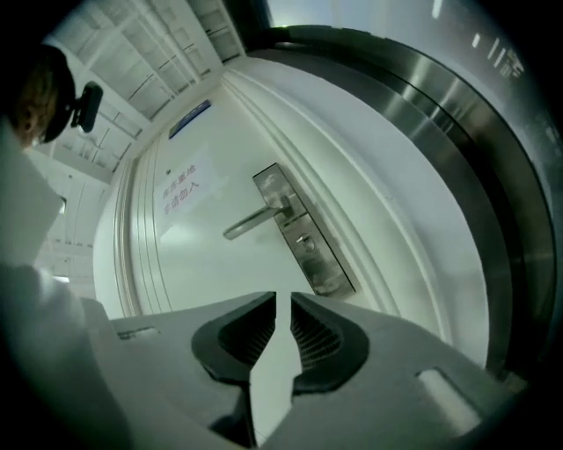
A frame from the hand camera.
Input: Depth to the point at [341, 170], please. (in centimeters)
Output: 22.1 centimeters from the camera.
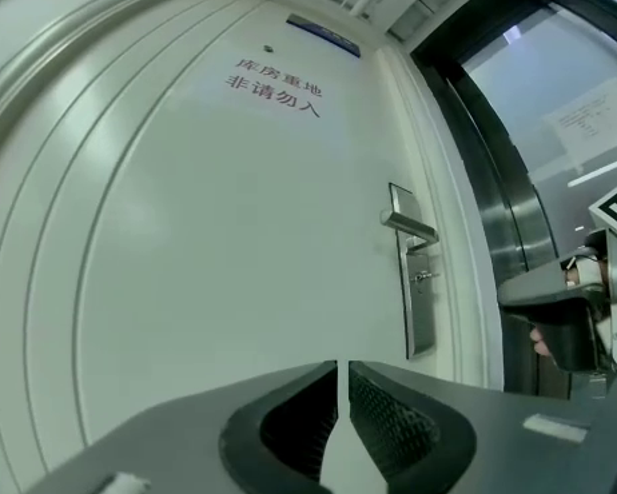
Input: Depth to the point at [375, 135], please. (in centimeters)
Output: 42.1 centimeters from the camera.
